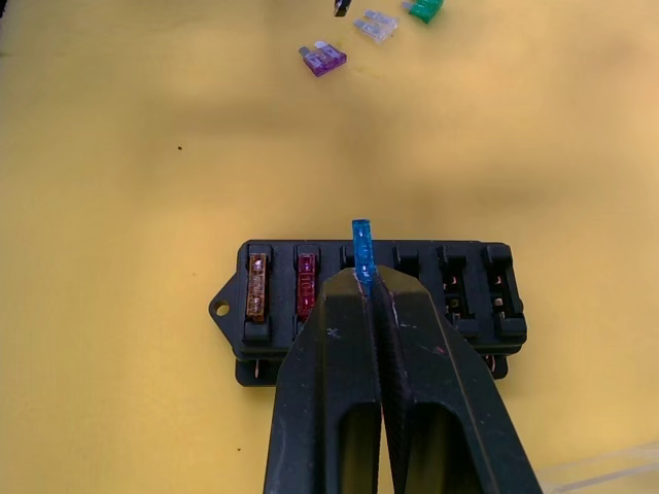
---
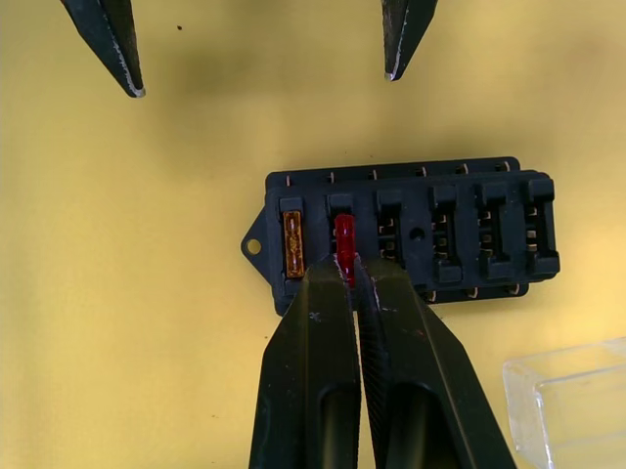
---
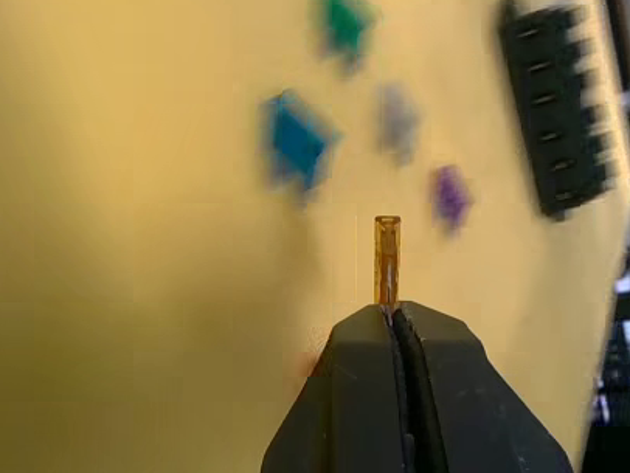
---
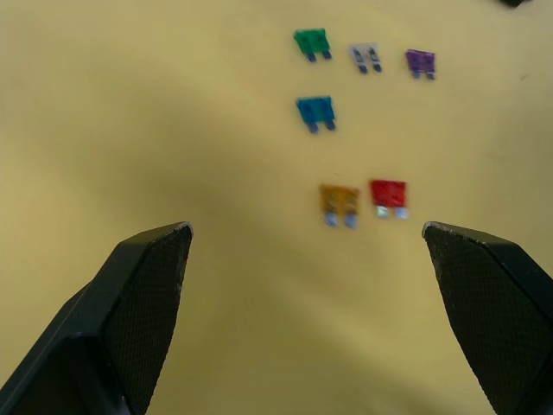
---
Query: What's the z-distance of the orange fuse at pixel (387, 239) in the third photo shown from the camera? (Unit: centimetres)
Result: Close to 11.4 centimetres.
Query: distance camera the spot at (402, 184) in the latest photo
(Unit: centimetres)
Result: Somewhere near 16.8 centimetres.
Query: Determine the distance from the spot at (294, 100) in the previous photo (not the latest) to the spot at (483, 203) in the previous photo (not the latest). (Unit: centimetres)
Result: Somewhere around 12.2 centimetres.
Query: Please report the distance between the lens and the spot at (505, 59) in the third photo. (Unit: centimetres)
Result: I'd estimate 31.0 centimetres.
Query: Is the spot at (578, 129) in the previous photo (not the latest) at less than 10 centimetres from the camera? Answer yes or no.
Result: no
